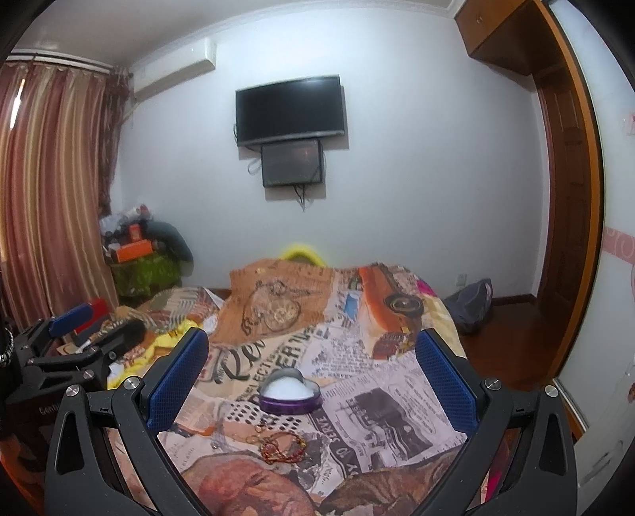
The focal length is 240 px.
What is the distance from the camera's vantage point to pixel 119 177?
1.721 meters

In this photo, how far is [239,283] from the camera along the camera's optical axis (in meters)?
0.915

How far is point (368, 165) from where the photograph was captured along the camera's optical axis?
148.4 centimetres

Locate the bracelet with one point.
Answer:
[283, 445]

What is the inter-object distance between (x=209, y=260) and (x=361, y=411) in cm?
175.0

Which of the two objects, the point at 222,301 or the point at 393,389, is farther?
the point at 222,301

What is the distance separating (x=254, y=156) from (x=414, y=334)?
4.859ft

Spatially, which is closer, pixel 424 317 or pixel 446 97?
pixel 424 317

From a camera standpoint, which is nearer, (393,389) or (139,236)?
(393,389)

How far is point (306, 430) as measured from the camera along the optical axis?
29.7cm

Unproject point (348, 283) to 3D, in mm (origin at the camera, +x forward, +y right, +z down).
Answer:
(996, 159, 86)

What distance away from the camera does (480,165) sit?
1338mm

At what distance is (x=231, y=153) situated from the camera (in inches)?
62.07

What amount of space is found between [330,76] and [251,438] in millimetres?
1787

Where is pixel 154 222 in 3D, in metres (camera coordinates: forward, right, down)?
(1.542, -1.151, -0.292)

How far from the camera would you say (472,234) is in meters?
1.499

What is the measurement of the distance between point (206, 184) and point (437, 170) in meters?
1.656

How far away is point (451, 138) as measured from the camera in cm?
132.8
